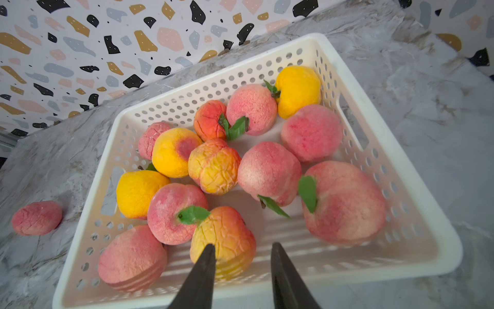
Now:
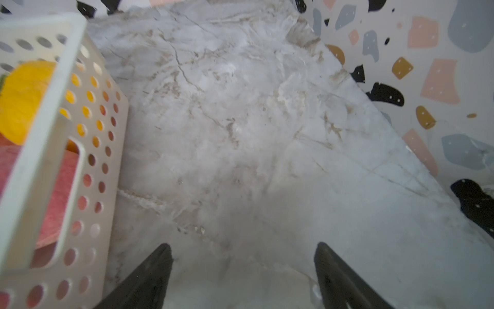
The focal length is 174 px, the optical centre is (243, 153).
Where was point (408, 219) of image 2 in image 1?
out of view
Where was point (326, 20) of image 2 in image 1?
[438, 10]
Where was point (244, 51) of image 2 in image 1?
[351, 55]
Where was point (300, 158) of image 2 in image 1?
[410, 132]
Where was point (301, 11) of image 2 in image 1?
[404, 6]
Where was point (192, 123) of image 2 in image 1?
hidden
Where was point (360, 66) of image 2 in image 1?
[483, 50]
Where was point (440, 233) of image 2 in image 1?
out of view
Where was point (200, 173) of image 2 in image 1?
hidden
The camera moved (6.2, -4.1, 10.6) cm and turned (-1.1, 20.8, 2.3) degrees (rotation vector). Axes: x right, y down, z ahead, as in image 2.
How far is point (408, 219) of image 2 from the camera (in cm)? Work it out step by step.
In image 1: out of view, so can't triangulate
Depth ≈ 14.6 cm
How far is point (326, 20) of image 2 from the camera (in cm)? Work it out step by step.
In image 1: (438, 10)
Lens distortion: small, but non-square pixels can throw off triangulation
Depth ≈ 29.9 cm
